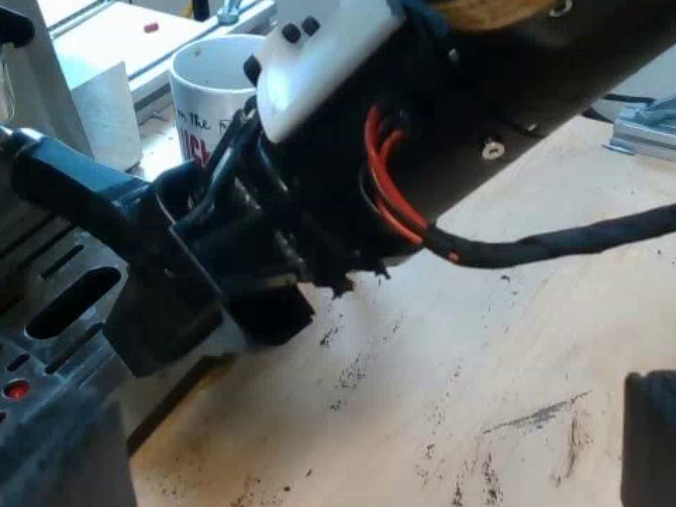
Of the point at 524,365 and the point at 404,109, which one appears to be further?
the point at 524,365

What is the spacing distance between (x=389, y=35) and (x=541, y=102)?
0.04 m

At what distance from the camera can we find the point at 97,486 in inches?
4.20

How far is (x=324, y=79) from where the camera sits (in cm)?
24.9

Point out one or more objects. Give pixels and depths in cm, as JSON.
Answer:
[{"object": "metal holder", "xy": [49, 176], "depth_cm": 32.5}, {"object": "table", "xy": [500, 359], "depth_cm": 46.1}, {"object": "mug", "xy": [207, 92], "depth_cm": 50.4}]

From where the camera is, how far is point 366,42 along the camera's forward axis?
0.783ft

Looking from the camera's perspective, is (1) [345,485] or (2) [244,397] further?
(2) [244,397]

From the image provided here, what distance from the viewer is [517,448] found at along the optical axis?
0.41m

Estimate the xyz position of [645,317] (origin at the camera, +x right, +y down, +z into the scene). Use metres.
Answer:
(0.176, 0.037, 0.487)

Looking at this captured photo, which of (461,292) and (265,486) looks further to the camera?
(461,292)

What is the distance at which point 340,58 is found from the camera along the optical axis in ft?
0.80

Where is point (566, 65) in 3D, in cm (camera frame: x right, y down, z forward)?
(5.9, -4.8, 21.9)

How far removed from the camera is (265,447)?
41.7 cm

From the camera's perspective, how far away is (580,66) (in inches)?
8.65

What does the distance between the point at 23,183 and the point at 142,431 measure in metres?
0.15

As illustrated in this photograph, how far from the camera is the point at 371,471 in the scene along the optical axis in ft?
1.33

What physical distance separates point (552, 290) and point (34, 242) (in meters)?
0.29

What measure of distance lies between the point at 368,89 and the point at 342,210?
0.04 metres
